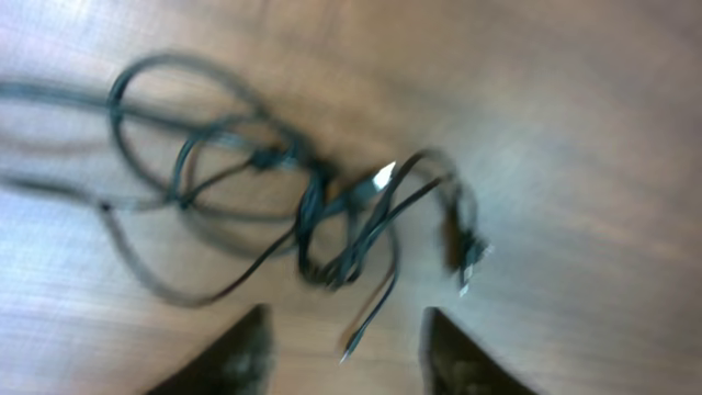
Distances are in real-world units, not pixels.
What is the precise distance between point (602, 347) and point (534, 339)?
0.316ft

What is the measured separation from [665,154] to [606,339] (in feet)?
0.66

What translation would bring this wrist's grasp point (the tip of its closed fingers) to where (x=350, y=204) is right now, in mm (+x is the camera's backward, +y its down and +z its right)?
(-145, -30, 0)

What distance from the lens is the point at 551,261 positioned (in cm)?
30.5

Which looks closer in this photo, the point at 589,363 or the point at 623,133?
the point at 623,133

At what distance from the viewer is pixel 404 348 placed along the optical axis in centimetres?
30.5

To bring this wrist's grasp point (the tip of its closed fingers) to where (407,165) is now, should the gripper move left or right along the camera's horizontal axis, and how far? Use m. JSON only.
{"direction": "right", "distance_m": 0.038}

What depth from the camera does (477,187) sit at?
10.17 inches

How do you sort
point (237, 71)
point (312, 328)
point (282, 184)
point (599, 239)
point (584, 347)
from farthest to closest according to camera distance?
1. point (584, 347)
2. point (599, 239)
3. point (312, 328)
4. point (282, 184)
5. point (237, 71)

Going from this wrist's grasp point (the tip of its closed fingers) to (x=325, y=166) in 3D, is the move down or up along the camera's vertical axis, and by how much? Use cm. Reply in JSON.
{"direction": "up", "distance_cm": 5.4}

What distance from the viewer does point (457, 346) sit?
0.07 meters

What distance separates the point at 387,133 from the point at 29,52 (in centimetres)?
18.9

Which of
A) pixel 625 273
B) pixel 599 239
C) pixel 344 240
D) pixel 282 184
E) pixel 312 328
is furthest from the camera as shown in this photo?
pixel 625 273

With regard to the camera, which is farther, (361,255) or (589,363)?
(589,363)

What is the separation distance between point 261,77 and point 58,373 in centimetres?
24.2

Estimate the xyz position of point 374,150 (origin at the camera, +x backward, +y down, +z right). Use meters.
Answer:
(-0.229, -0.031, 0.015)

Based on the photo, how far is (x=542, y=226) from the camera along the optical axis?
0.29 meters

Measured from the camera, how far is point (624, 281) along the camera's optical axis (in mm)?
338

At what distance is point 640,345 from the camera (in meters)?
0.39

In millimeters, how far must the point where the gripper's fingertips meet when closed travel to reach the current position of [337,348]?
211

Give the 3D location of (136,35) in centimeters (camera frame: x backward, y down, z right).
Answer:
(-17.7, -8.2, -10.8)

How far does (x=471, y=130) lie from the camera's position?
0.24 metres

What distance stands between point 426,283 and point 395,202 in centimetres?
7.9

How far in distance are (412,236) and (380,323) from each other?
0.08 metres

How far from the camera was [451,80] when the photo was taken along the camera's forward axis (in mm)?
223

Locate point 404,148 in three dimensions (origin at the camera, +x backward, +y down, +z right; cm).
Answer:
(-23.4, -3.3, 3.4)

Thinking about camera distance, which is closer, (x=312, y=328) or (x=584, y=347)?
(x=312, y=328)
